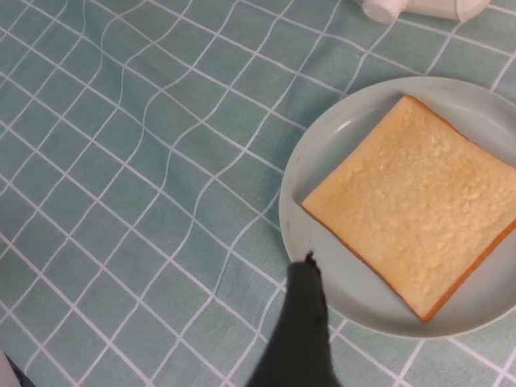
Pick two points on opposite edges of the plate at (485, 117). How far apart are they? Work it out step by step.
Physical size ~ 18.8 cm
Edge pixels: (338, 103), (511, 308)
Size in pixels = sqrt((511 - 338)**2 + (308 - 103)**2) = 268 px
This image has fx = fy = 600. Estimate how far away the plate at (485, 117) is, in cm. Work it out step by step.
Distance = focal length * physical size / size in pixels = 600 * 18.8 / 268 = 42.1 cm
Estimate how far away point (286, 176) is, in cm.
45.7
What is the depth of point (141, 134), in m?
0.555
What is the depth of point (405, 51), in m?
0.484
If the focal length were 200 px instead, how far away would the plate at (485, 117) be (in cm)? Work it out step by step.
Distance = focal length * physical size / size in pixels = 200 * 18.8 / 268 = 14.0 cm
